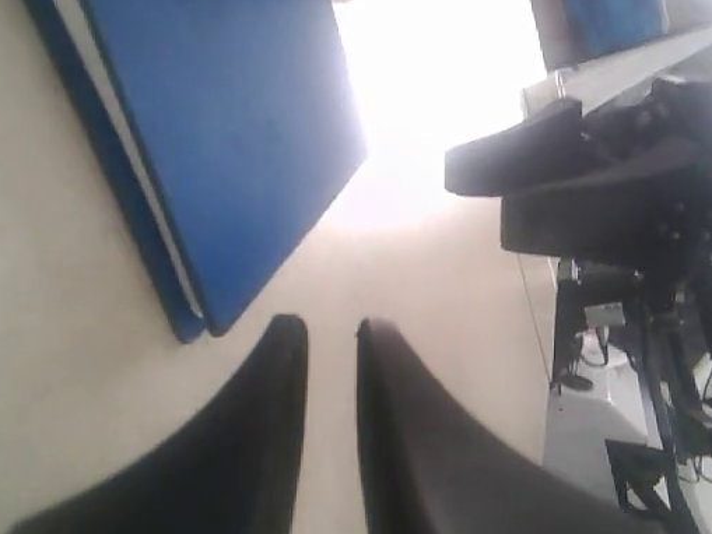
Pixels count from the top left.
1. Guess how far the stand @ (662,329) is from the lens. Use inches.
The depth is 46.5 inches.
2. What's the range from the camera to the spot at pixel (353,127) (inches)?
The camera is 13.5 inches from the spot at pixel (353,127).
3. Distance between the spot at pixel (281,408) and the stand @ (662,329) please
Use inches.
48.0 inches
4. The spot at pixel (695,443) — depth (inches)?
49.1 inches, roughly.
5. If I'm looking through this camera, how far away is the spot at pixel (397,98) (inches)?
Its depth is about 19.2 inches.
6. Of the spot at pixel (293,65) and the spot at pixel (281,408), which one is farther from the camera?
The spot at pixel (293,65) is further.
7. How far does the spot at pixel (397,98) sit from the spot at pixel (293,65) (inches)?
Roughly 8.7 inches in a straight line.
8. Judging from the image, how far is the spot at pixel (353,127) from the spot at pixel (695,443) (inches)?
~45.1 inches
